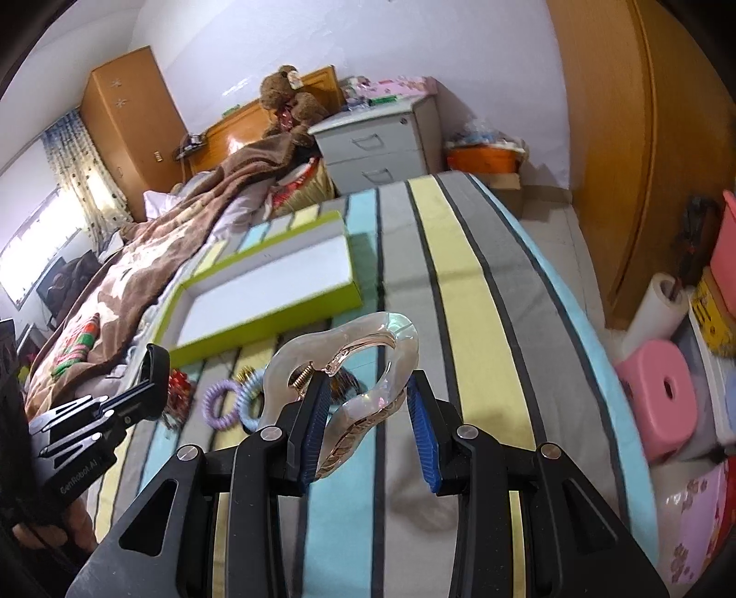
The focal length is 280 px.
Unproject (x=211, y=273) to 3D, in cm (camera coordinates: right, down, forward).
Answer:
(-23.2, -5.2, 37.7)

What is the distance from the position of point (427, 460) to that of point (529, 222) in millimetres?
1280

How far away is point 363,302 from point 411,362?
0.535 feet

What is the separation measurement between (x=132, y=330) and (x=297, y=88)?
3.719 feet

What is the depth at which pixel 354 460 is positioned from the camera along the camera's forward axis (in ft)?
0.56

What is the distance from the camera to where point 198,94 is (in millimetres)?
1350

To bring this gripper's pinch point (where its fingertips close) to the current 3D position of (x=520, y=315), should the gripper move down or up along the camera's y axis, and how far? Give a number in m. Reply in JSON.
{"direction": "up", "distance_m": 0.031}

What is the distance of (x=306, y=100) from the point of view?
36.89 inches

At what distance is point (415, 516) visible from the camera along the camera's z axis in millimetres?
133

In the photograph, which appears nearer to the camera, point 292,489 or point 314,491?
point 292,489

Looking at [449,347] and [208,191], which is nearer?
[449,347]

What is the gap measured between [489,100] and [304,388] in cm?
137.0

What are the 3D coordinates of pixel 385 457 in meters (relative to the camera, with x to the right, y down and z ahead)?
(0.013, 0.097, 0.166)

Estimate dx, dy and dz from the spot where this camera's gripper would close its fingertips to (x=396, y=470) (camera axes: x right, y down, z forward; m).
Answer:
(0.018, 0.066, 0.028)

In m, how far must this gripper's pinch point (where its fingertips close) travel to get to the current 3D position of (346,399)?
0.08

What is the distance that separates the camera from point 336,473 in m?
0.17

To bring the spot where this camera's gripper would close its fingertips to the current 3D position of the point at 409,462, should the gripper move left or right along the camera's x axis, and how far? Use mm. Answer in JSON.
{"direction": "right", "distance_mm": 26}

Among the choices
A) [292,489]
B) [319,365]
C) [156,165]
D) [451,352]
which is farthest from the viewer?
[156,165]

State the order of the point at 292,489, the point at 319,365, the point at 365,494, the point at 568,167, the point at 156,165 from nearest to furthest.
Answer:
the point at 292,489 < the point at 319,365 < the point at 365,494 < the point at 568,167 < the point at 156,165

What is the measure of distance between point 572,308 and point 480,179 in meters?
1.00

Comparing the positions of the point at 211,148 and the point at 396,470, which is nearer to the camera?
the point at 396,470

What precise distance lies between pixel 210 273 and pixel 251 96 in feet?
5.41

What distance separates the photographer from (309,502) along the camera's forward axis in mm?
155

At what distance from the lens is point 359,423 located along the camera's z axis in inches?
4.33

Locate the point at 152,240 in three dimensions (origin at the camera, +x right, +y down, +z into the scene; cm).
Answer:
(-112.1, -36.0, 114.6)

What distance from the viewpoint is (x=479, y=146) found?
98.1 centimetres

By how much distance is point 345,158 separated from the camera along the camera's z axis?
37.44 inches
